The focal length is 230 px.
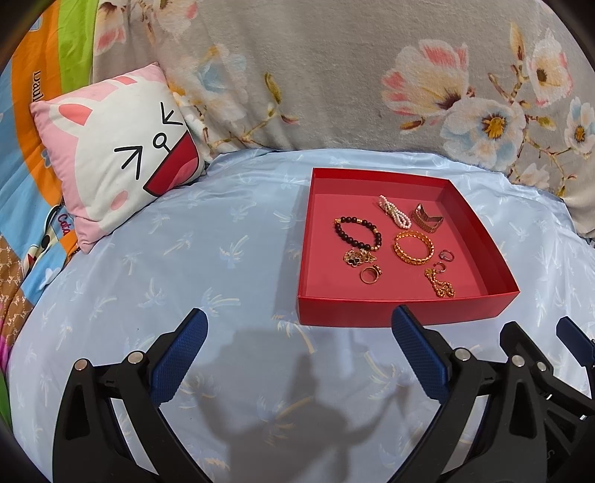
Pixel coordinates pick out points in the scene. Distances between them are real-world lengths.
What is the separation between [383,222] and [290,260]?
0.149 meters

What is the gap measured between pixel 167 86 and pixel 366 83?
47.9 cm

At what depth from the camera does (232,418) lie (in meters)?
0.139

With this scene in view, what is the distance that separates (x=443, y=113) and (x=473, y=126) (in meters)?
0.078

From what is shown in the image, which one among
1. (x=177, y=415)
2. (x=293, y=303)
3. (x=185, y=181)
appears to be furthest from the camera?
(x=185, y=181)

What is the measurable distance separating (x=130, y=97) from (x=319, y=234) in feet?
1.535

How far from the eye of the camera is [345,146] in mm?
471

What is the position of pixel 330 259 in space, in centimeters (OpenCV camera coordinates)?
(3.9, 2.1, 27.1)

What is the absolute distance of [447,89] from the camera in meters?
0.294

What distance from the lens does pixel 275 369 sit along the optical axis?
175mm

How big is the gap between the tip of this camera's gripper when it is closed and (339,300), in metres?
0.054

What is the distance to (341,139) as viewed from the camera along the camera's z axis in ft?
1.504

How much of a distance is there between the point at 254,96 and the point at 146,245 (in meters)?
0.360

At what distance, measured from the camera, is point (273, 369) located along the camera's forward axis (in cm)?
17.5

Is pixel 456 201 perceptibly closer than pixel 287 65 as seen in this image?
Yes

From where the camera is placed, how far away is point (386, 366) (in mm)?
170

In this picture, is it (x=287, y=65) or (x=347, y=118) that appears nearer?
(x=287, y=65)

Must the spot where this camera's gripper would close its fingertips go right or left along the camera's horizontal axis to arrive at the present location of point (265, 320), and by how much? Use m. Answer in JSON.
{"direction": "left", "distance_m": 0.031}

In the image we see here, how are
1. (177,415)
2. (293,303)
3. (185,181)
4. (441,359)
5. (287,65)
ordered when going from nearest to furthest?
(441,359)
(177,415)
(293,303)
(287,65)
(185,181)

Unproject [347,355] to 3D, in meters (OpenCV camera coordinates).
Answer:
(0.044, 0.102, 0.183)

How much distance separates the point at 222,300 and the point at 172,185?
13.50 inches

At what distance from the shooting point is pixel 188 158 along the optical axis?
46.3 cm

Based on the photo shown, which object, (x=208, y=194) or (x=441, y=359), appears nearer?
(x=441, y=359)

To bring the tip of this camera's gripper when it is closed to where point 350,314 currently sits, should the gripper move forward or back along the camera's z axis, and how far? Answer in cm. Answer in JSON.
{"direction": "forward", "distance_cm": 5.4}

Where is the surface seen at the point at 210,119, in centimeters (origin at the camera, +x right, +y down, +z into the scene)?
(-21.2, -29.7, 47.2)

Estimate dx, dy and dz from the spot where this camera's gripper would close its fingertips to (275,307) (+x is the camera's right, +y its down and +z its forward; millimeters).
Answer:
(-22, 32, 94)

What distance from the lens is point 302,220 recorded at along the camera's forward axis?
1.087 feet
